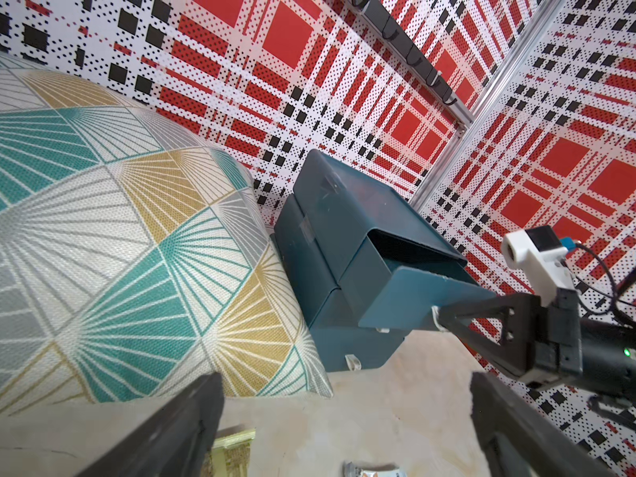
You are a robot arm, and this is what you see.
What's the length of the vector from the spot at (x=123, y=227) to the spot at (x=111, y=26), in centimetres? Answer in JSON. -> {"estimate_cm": 34.4}
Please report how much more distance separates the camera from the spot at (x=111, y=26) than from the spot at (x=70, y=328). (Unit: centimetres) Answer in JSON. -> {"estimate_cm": 20.7}
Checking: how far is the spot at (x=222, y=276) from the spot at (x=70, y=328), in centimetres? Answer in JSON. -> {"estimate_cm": 9.5}
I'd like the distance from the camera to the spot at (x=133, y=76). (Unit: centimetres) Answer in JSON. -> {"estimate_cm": 43.0}
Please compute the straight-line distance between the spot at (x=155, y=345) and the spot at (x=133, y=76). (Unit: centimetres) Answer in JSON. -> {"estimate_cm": 40.7}
